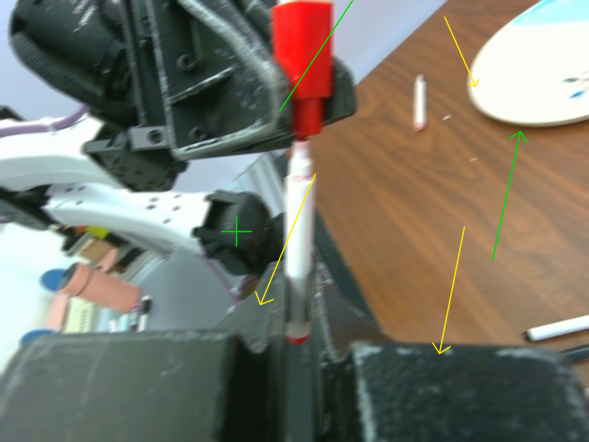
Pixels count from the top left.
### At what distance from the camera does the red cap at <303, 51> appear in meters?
0.091 m

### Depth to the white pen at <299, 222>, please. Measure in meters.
0.118 m

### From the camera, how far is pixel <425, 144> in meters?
0.475 m

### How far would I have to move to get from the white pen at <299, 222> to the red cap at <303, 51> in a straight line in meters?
0.051 m

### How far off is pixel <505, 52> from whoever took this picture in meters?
0.448 m

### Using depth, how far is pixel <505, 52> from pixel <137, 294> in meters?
0.768 m

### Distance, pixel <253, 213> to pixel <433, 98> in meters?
0.304 m

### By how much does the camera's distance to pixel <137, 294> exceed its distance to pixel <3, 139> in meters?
0.413 m

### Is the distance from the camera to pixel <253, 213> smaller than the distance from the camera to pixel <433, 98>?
Yes

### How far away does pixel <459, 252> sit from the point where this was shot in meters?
0.372 m

